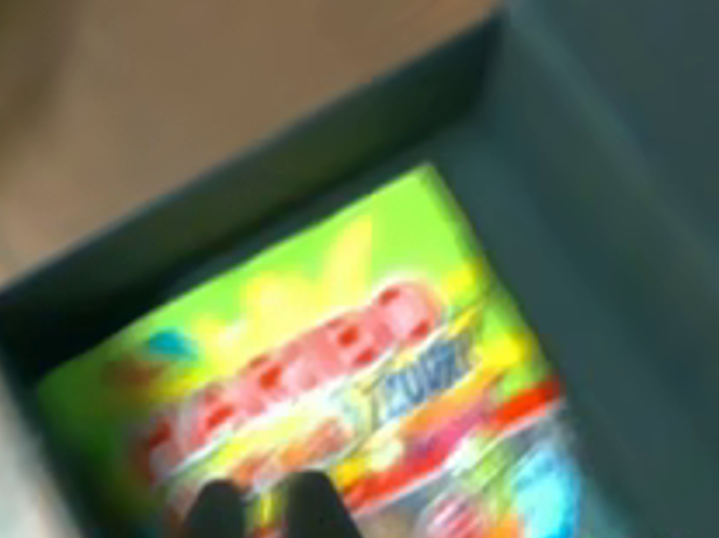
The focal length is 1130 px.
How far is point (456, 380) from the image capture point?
0.366 m

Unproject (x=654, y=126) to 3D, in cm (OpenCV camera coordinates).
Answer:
(8.2, -4.0, 32.2)

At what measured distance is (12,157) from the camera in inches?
15.68

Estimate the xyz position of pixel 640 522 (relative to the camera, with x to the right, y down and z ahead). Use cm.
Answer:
(8.4, 7.6, 36.1)

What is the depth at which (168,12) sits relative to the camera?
1.358ft

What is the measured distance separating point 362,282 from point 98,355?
8.9cm

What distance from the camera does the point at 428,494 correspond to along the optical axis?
0.353 metres

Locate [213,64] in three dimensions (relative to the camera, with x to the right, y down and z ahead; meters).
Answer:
(-0.054, -0.076, 0.409)

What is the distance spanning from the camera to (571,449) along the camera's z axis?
0.363 metres

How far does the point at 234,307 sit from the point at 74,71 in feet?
0.373

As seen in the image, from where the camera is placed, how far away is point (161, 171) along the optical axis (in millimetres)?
397

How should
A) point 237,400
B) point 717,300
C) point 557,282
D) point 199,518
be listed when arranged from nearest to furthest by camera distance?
1. point 199,518
2. point 717,300
3. point 237,400
4. point 557,282

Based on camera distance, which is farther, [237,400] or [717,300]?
[237,400]

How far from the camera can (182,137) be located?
1.316 ft

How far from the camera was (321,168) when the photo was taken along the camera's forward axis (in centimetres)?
36.2

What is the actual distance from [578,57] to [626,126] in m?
0.024

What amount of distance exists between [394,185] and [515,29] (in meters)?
0.078

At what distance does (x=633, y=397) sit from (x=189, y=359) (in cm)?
14.2

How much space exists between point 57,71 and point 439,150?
0.144 metres

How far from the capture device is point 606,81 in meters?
0.322

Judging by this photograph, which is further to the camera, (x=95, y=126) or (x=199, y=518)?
(x=95, y=126)

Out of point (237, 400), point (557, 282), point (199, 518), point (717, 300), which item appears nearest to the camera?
point (199, 518)

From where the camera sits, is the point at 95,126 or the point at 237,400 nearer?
the point at 237,400
